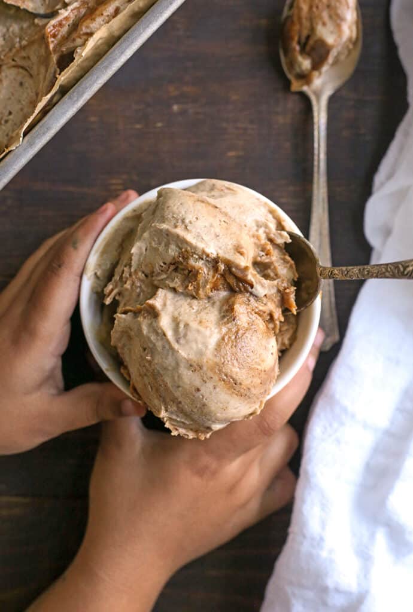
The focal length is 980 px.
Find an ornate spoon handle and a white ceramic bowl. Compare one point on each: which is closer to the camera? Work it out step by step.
Ornate spoon handle: at (322, 217), depth ≈ 50.4 cm
White ceramic bowl: at (95, 303), depth ≈ 42.8 cm
Depths: 42.8 < 50.4
Closer: white ceramic bowl
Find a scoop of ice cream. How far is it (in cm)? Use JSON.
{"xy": [200, 303], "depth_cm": 39.1}
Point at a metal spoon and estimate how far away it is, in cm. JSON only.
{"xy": [333, 274], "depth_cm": 40.9}
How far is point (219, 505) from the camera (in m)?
0.495
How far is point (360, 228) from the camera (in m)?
0.515
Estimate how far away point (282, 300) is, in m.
0.409
